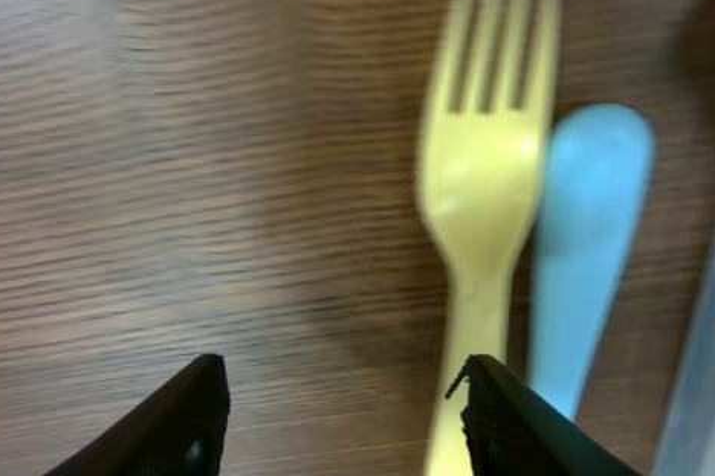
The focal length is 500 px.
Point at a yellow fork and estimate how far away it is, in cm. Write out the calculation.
Location: (488, 115)
Endpoints: (423, 221), (526, 235)
Size in the image = √((526 − 423)² + (235 − 221)²) = 104 px
True size ≈ 2.3 cm
Distance from the camera = focal length × true size / size in the image = 500 × 2.3 / 104 = 11.1 cm
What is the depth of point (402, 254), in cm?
11.9
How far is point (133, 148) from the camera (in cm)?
10.8
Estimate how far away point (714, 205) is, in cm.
11.5
